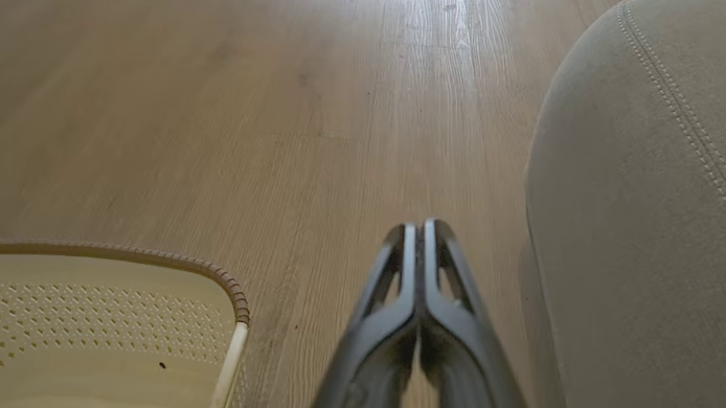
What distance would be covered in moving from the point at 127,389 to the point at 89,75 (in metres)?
0.595

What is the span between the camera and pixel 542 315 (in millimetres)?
577

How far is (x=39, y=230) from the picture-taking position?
26.74 inches

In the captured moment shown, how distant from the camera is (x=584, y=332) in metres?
0.372

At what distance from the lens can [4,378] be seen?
1.678 feet

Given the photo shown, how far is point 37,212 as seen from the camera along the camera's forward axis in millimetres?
699

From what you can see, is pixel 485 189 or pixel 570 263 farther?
pixel 485 189

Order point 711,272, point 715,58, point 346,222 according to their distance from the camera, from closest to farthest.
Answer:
1. point 711,272
2. point 715,58
3. point 346,222

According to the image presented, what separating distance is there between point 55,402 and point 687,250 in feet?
1.781

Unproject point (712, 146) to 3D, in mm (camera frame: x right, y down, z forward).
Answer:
(195, -31, 269)

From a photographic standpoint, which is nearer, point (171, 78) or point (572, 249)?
point (572, 249)

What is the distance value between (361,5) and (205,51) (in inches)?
13.21

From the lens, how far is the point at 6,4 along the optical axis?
3.498ft

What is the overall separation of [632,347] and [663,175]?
105 mm

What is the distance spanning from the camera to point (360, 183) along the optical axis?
2.369ft

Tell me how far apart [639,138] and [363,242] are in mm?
387

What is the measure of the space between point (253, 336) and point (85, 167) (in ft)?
1.234

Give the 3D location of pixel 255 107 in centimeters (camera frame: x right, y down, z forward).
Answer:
(-16.9, -15.5, 83.8)

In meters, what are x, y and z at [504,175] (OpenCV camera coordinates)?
(0.204, -0.041, 0.729)

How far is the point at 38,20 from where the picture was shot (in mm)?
1028

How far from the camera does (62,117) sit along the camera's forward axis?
0.829 meters

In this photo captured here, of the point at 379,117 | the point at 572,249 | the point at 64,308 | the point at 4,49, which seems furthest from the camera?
the point at 4,49

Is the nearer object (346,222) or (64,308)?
(64,308)
